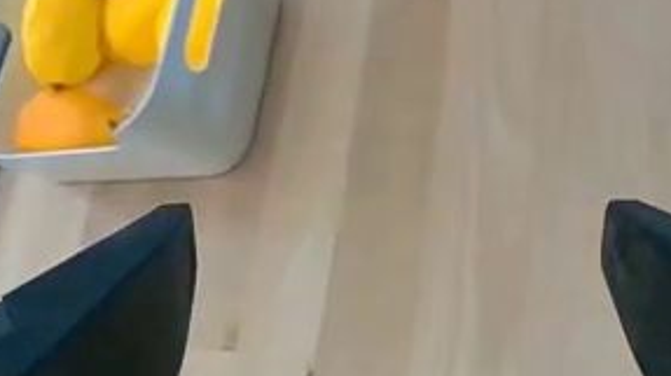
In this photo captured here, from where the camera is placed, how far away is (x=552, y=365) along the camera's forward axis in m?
0.292

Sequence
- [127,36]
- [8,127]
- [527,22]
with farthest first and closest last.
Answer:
[8,127] > [127,36] > [527,22]

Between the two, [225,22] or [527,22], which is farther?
[225,22]

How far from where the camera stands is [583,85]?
320 mm

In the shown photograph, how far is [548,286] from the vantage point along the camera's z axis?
302 mm

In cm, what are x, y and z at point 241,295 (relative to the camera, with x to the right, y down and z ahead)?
(-4.7, 5.3, 38.4)

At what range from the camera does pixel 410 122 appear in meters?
0.362

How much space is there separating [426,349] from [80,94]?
254mm

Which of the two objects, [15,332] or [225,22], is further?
[225,22]

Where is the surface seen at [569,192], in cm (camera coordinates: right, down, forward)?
(9.4, 0.1, 30.9)

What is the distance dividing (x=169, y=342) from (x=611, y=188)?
0.240 metres

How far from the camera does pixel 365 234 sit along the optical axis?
355 mm

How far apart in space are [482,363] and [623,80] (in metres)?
0.128

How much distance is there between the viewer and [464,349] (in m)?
0.313

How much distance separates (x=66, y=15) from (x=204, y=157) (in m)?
0.127

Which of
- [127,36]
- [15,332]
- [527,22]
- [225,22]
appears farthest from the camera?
[127,36]

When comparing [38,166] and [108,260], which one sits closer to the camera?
[108,260]

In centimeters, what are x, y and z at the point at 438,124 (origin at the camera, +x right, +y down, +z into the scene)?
(4.8, -3.0, 35.3)

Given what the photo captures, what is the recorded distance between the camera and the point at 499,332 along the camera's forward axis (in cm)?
30.7

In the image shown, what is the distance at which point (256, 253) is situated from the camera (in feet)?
1.270

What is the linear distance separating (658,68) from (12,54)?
1.290ft

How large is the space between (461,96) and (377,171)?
53 millimetres

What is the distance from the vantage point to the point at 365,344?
1.107 feet
